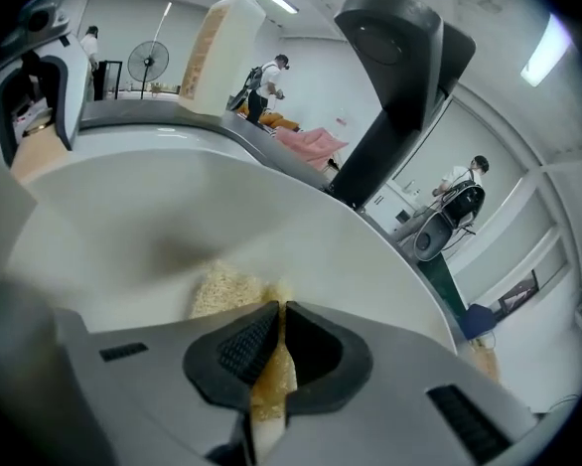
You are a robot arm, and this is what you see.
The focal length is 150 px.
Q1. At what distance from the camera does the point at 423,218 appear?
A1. The camera is 143.2 centimetres from the point at 423,218.

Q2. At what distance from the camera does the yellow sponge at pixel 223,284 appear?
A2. The camera is 11.8 centimetres from the yellow sponge at pixel 223,284.

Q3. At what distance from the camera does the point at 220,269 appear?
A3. The camera is 12.3 centimetres from the point at 220,269.

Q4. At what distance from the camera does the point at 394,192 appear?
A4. The camera is 167.1 centimetres from the point at 394,192.

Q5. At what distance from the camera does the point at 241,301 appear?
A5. The camera is 11.7 centimetres from the point at 241,301.

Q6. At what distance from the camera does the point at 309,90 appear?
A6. The camera is 234.0 centimetres from the point at 309,90.

